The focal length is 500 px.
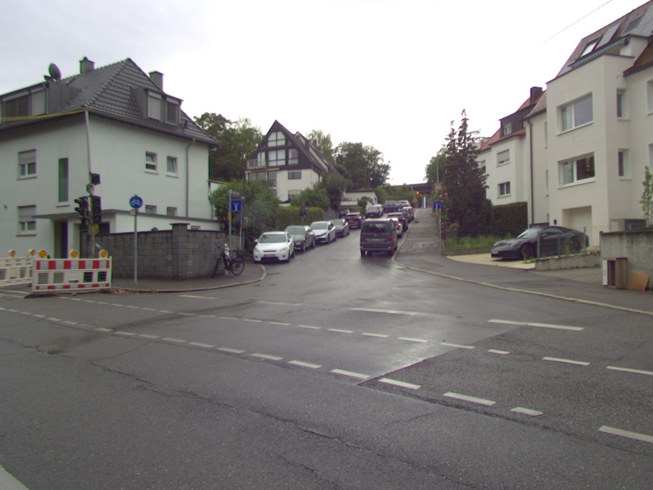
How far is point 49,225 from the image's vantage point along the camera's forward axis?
26324mm

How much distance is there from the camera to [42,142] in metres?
26.8

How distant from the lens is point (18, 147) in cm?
2806

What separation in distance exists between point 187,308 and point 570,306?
8265 millimetres

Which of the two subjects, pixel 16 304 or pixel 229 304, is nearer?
pixel 229 304

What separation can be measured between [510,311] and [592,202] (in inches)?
753

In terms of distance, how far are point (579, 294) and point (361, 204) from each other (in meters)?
66.3

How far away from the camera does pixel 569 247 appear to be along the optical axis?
1965 centimetres

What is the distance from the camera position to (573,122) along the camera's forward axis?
2675 centimetres

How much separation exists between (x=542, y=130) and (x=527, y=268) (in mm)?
17015

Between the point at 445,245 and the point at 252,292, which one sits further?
the point at 445,245

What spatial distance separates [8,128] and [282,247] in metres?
16.9

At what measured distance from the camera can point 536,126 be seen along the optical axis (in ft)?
104

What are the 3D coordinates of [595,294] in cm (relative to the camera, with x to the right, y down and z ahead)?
(627, 113, 1133)

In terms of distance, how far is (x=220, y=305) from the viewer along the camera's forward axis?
40.3ft

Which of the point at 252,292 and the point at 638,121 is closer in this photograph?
the point at 252,292

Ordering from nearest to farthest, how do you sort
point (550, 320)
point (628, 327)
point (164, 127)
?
point (628, 327)
point (550, 320)
point (164, 127)

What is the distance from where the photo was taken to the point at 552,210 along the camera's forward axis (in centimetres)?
2813

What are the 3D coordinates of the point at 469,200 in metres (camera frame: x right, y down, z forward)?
(8.91, -2.68, 30.64)

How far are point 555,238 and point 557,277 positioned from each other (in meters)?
2.42

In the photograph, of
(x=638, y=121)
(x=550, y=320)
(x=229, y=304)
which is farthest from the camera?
(x=638, y=121)

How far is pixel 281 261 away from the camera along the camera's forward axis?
2448cm

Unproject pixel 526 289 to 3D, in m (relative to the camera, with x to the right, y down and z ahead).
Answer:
(5.31, 1.14, 12.98)
